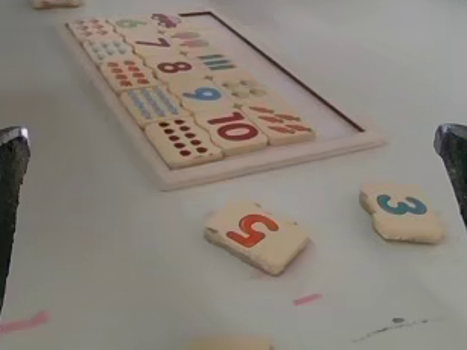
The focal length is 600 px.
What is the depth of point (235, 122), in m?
0.305
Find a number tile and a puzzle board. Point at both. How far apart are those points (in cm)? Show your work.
Number tile: pixel (405, 218), depth: about 24.4 cm
Puzzle board: pixel (209, 107), depth: about 31.8 cm
Gap across the image: about 9.0 cm
Depth gap = 31.8 - 24.4 = 7.4 cm
Total distance = sqrt(gap across the image^2 + depth gap^2) = sqrt(9.0^2 + 7.4^2) = 11.7 cm
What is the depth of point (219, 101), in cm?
32.4
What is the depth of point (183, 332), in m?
0.193
